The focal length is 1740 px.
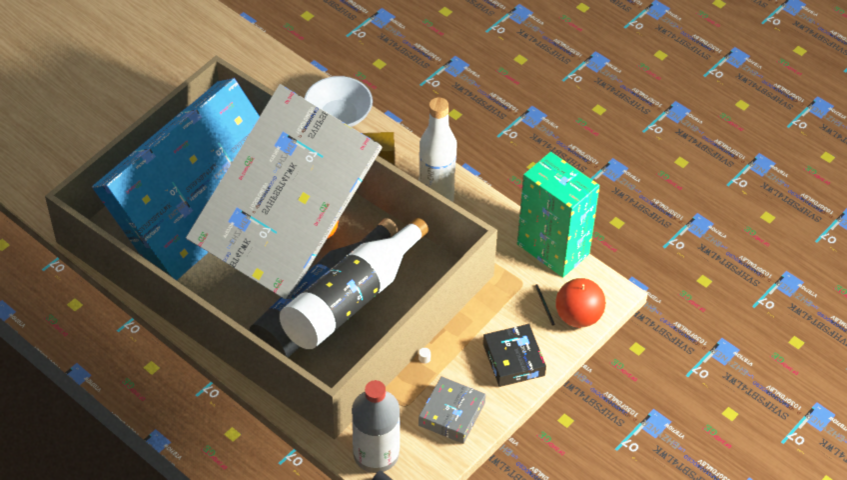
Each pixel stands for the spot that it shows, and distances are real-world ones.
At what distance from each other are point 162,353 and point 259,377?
123.5cm

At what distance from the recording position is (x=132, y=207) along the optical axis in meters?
2.731

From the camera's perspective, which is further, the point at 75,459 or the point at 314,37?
the point at 314,37

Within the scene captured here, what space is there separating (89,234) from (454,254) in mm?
589

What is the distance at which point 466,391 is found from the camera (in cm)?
266.6

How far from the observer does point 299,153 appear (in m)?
2.658

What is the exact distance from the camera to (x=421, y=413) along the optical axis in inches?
103.94

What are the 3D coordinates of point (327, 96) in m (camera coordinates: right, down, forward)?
(-0.169, -0.252, 3.063)

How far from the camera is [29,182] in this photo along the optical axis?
2.946m

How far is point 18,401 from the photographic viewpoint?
255.2cm

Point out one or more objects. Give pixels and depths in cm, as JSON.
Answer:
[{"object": "box", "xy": [284, 192], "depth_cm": 265.8}]

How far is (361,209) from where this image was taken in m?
2.914

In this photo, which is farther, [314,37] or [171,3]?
[314,37]

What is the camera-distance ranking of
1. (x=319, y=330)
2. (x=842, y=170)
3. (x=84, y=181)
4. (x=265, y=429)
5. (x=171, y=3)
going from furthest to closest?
(x=842, y=170) → (x=265, y=429) → (x=171, y=3) → (x=84, y=181) → (x=319, y=330)

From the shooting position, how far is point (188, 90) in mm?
2935

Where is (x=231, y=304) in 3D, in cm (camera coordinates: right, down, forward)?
(-30.8, 10.3, 279.0)

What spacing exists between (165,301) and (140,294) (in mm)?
68

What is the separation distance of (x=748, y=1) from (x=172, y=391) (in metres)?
1.864
